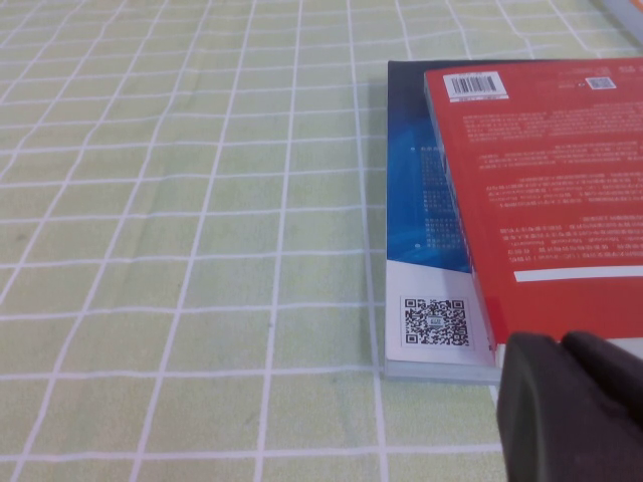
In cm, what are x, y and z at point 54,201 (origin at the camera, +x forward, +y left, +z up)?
(40.5, 17.7, 3.0)

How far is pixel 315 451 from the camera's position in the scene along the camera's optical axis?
248 mm

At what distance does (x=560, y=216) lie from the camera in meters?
0.299

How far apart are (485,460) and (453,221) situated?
4.97 inches

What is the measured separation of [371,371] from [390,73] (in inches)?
10.12

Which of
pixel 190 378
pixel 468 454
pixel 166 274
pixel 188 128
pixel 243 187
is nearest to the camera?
pixel 468 454

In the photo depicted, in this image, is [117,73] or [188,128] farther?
[117,73]

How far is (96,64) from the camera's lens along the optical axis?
0.563 m

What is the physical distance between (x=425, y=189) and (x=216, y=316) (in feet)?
0.440

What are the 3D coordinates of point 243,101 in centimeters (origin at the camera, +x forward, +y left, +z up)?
(47.9, 6.3, 11.4)

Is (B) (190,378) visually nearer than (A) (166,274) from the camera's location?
Yes

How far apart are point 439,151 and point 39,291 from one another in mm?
243

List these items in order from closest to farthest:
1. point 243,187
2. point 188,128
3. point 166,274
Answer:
point 166,274 → point 243,187 → point 188,128

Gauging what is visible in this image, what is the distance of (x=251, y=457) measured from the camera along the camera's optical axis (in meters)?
0.249

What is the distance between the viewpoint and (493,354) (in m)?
0.252

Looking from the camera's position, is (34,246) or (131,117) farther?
(131,117)

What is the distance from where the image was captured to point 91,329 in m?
0.315

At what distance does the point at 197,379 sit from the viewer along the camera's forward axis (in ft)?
0.926

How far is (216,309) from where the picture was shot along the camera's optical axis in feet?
1.031

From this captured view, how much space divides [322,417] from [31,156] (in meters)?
0.319

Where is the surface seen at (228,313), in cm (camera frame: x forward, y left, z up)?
(31.2, 4.9, -3.4)

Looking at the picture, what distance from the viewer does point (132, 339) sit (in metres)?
0.306

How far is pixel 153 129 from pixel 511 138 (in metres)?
0.261
